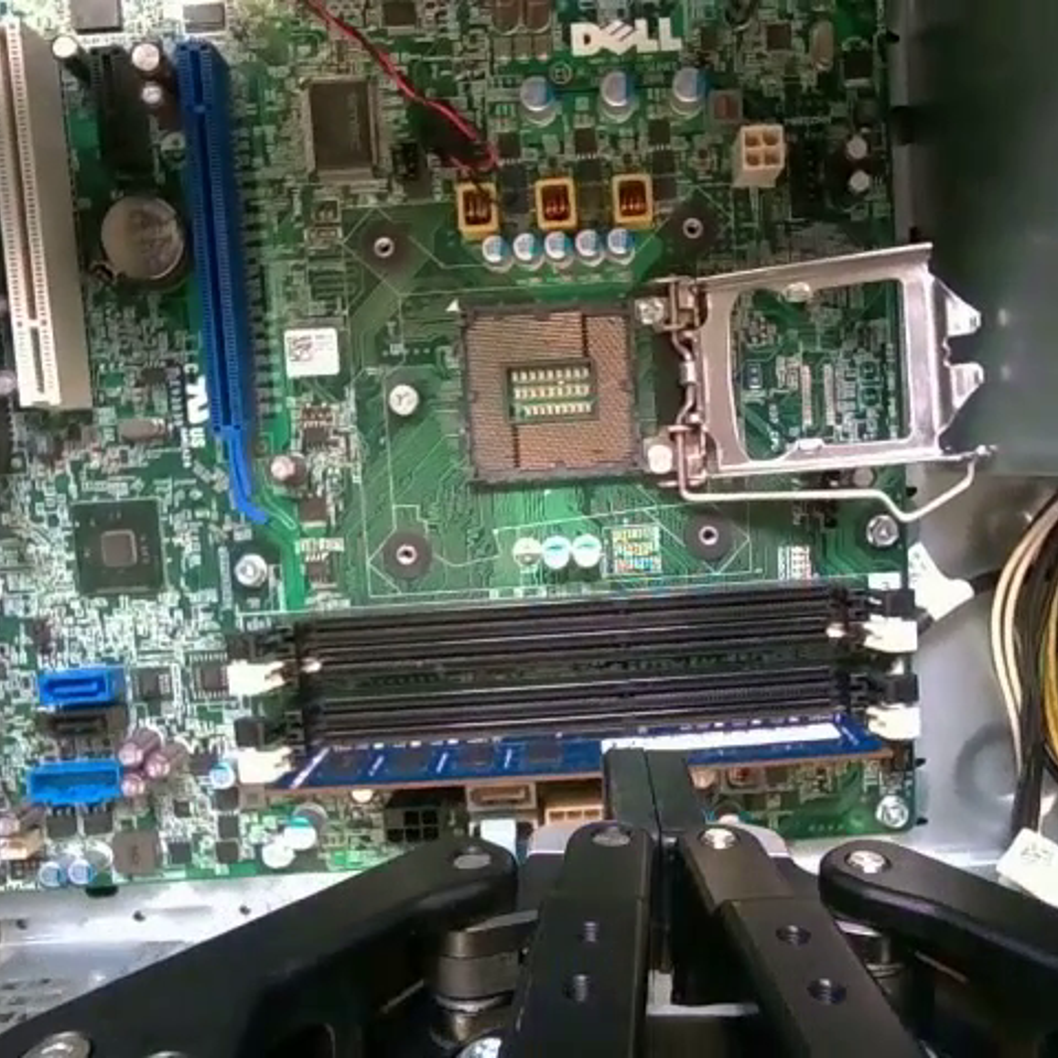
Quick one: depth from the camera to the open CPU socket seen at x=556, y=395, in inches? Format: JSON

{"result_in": 8.4}

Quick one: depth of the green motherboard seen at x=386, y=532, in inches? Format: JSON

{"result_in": 8.5}

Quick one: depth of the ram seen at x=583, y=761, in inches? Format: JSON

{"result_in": 7.7}

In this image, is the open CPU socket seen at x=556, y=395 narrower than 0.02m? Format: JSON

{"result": false}

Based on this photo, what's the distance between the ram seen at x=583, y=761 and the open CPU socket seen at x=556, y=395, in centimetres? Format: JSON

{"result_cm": 8.7}

